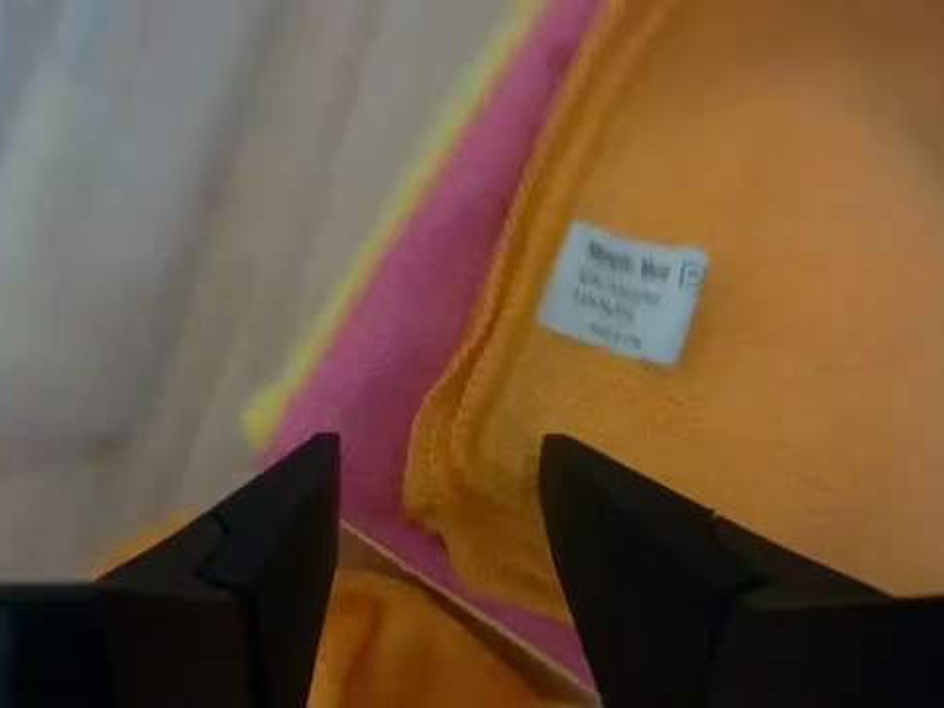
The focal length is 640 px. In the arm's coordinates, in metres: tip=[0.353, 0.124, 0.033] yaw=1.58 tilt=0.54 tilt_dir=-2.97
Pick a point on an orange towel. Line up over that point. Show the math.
Orange towel: at (449, 453)
Spot straight below the gripper: (454, 472)
Offset right in the image: about -0.001 m
Offset up in the image: about 0.004 m
Image right, in the arm's axes = (cos(yaw), sin(yaw)) = (cos(1.58), sin(1.58)) = (-0.009, 1.000)
Image up, in the arm's axes = (-sin(yaw), cos(yaw)) = (-1.000, -0.009)
Move = offset right * image right + offset up * image up = -0.001 * (-0.009, 1.000) + 0.004 * (-1.000, -0.009) = (-0.004, -0.001) m
Goal = tip + move = (0.353, 0.124) + (-0.004, -0.001) = (0.349, 0.123) m
Distance to move = sqrt((-0.004)^2 + (-0.001)^2) = 0.004 m
Lined up before moving (within 0.02 m)? 0.004 < 0.02, so yes
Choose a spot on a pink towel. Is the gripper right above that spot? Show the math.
Pink towel: at (419, 278)
Spot straight below the gripper: (454, 472)
Offset right in the image: about -0.007 m
Offset up in the image: about 0.042 m
Image right, in the arm's axes = (cos(yaw), sin(yaw)) = (cos(1.58), sin(1.58)) = (-0.009, 1.000)
Image up, in the arm's axes = (-sin(yaw), cos(yaw)) = (-1.000, -0.009)
Move = offset right * image right + offset up * image up = -0.007 * (-0.009, 1.000) + 0.042 * (-1.000, -0.009) = (-0.042, -0.007) m
Goal = tip + move = (0.353, 0.124) + (-0.042, -0.007) = (0.311, 0.117) m
Distance to move = sqrt((-0.042)^2 + (-0.007)^2) = 0.043 m
Lined up (within 0.02 m)? 0.043 >= 0.02, so no
